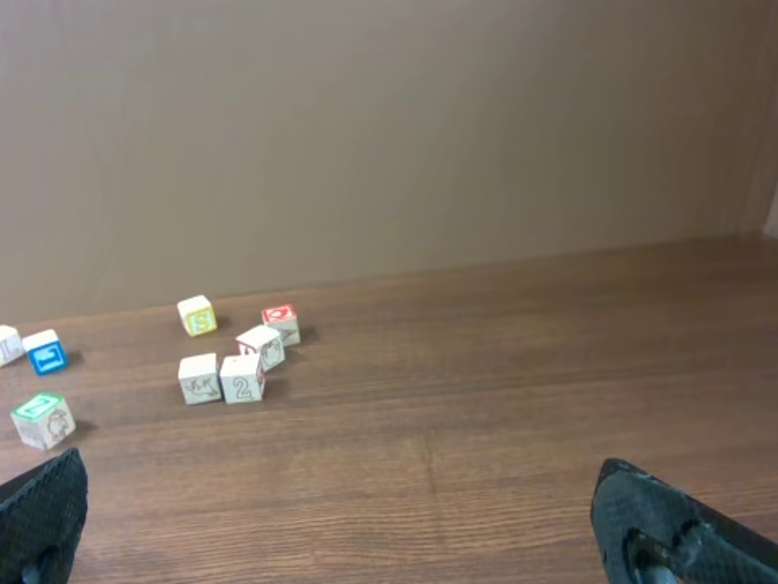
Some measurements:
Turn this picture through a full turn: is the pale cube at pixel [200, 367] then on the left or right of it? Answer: Left.
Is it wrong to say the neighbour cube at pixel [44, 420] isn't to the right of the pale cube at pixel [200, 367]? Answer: No.
